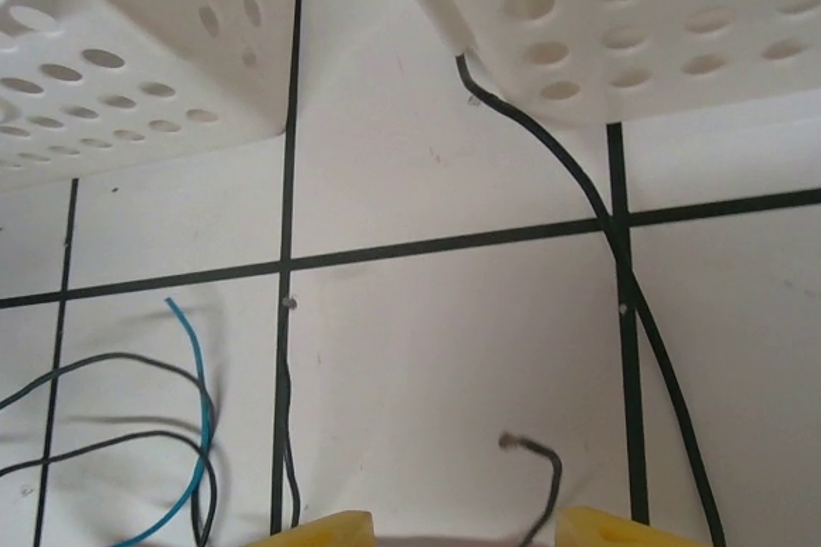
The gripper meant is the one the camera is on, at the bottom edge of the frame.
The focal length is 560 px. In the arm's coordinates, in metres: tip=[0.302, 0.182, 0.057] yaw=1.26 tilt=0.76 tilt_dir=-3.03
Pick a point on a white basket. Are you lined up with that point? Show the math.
White basket: pixel (121, 77)
Going straight down, the gripper lands at: (532, 511)
Gap right in the picture ≈ -0.087 m
Gap up in the picture ≈ 0.108 m
Picture right, in the arm's axes = (cos(yaw), sin(yaw)) = (cos(1.26), sin(1.26)) = (0.306, 0.952)
Picture up, in the arm's axes = (-sin(yaw), cos(yaw)) = (-0.952, 0.306)
Move = gap right × picture right + gap up × picture up = -0.087 × (0.306, 0.952) + 0.108 × (-0.952, 0.306) = (-0.129, -0.050) m
Target = tip + move = (0.302, 0.182) + (-0.129, -0.050) = (0.173, 0.132) m
Length of the move = √((-0.129)² + (-0.050)²) = 0.138 m
Lined up (within 0.02 m)? 0.138 ≥ 0.02, so no
